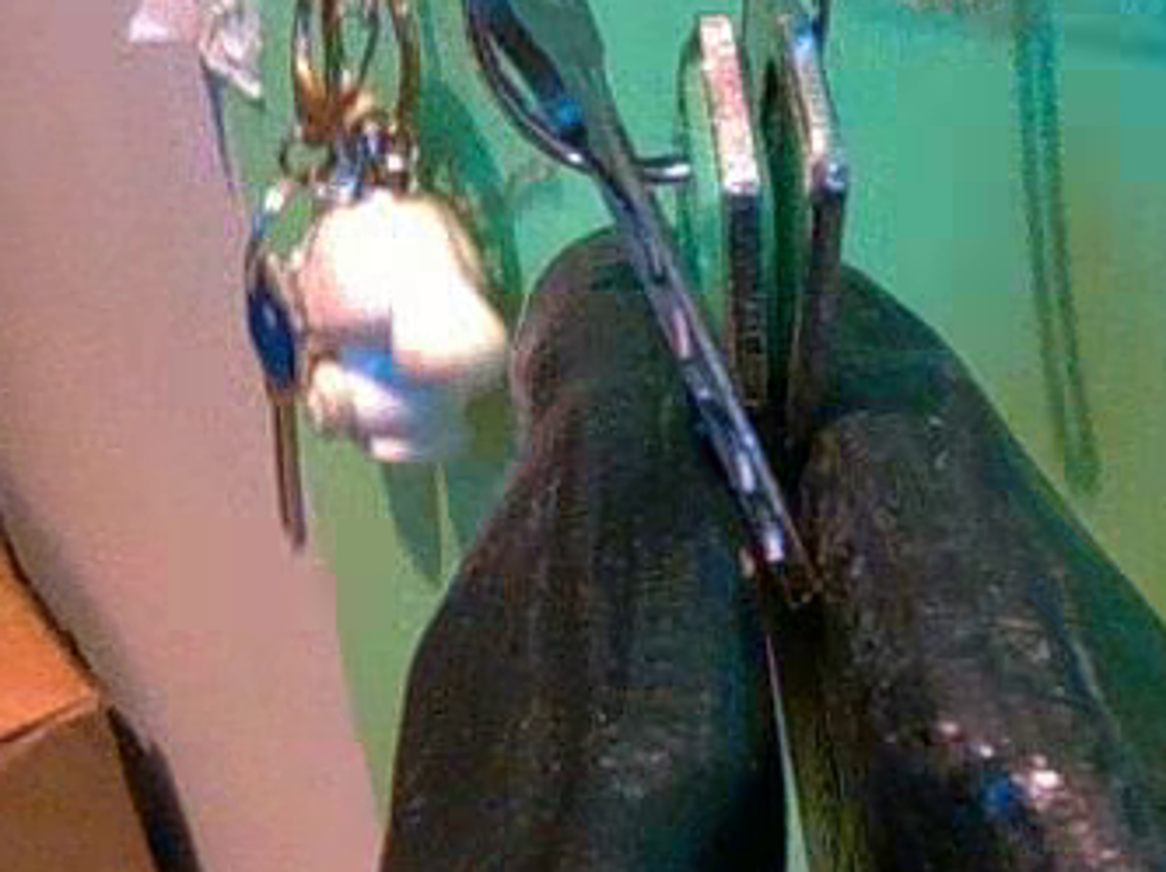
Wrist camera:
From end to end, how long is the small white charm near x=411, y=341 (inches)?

1.6

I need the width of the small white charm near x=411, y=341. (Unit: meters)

0.027

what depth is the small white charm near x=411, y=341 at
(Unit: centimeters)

19.6

